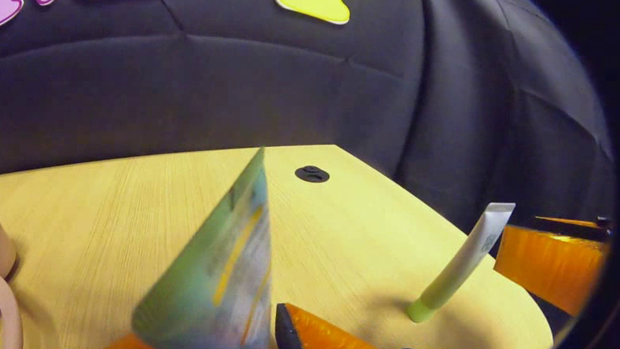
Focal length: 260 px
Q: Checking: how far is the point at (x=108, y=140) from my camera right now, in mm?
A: 290 millimeters
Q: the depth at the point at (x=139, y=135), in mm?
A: 312 millimeters
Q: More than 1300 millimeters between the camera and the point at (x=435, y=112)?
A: no
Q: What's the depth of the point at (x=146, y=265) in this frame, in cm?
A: 17.3 centimeters
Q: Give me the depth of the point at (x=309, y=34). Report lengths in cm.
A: 37.0 centimeters
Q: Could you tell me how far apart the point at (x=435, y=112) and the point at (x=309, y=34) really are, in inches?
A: 17.1 inches
